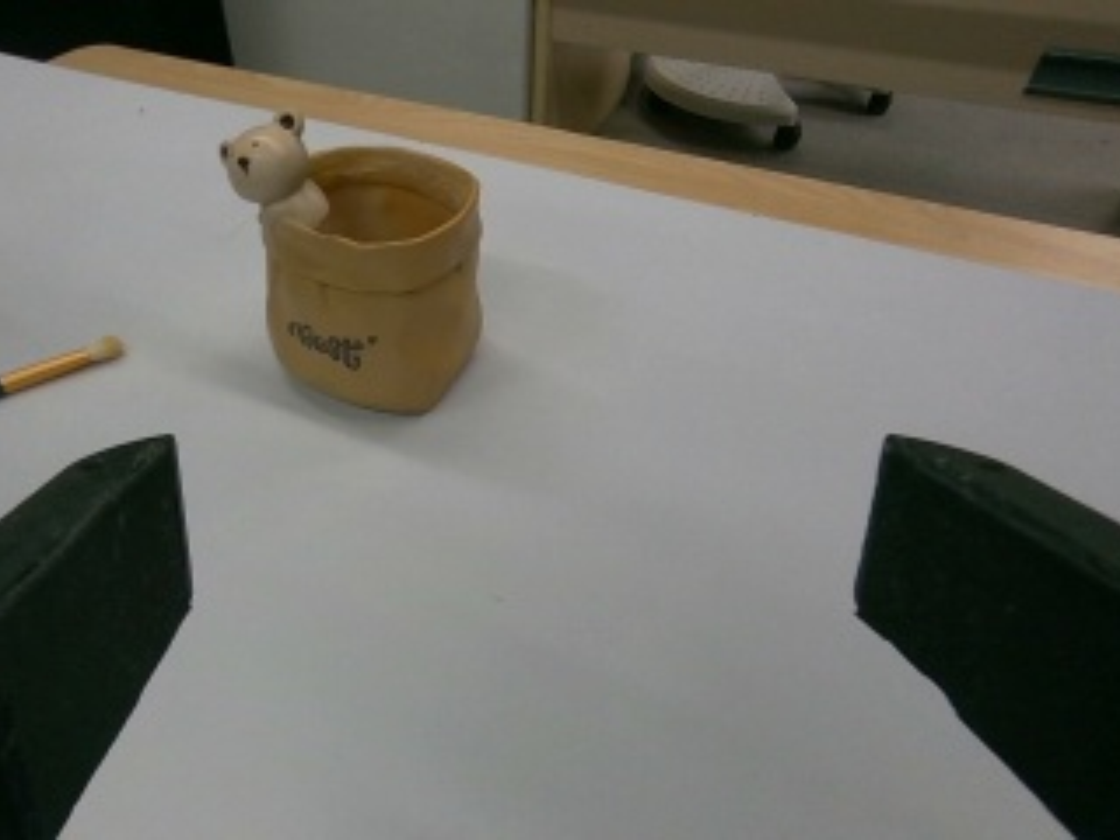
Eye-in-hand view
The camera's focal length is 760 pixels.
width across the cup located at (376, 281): 7.4 cm
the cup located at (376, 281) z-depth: 24.9 cm
